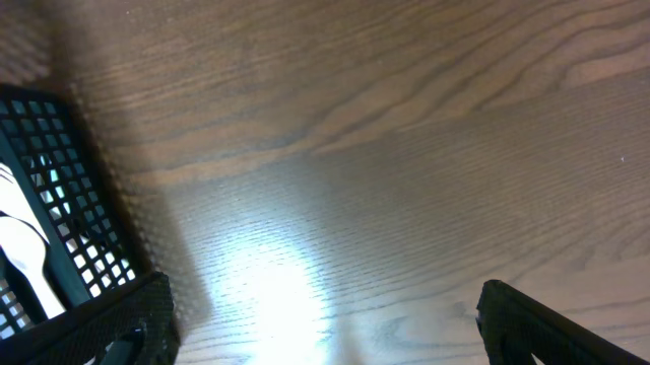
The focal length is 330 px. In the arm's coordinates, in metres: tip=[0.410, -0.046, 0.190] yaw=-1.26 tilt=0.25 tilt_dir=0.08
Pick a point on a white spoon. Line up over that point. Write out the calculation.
White spoon: pixel (21, 242)
Where the gripper would land: (310, 179)
Offset right in the picture ≈ -0.253 m
Offset up in the picture ≈ -0.055 m
Picture right, in the arm's axes = (cos(yaw), sin(yaw)) = (cos(-1.26), sin(-1.26)) = (0.306, -0.952)
Picture up, in the arm's axes = (-sin(yaw), cos(yaw)) = (0.952, 0.306)
Move = offset right · picture right + offset up · picture up = -0.253 · (0.306, -0.952) + (-0.055) · (0.952, 0.306) = (-0.130, 0.224) m
New position = tip + move = (0.410, -0.046) + (-0.130, 0.224) = (0.280, 0.178) m
Distance to move = √((-0.130)² + 0.224²) = 0.259 m
Lined up before the move (within 0.02 m)? 0.259 ≥ 0.02, so no
